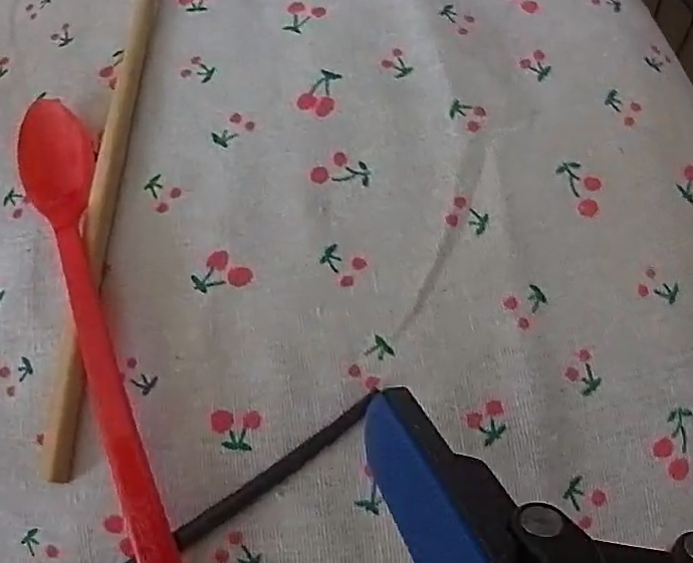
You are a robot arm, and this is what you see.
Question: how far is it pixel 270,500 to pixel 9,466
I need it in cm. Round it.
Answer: Approximately 8 cm.

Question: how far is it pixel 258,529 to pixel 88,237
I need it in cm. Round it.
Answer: Approximately 10 cm.

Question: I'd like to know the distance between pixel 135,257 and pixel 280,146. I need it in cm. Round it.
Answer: Approximately 6 cm.

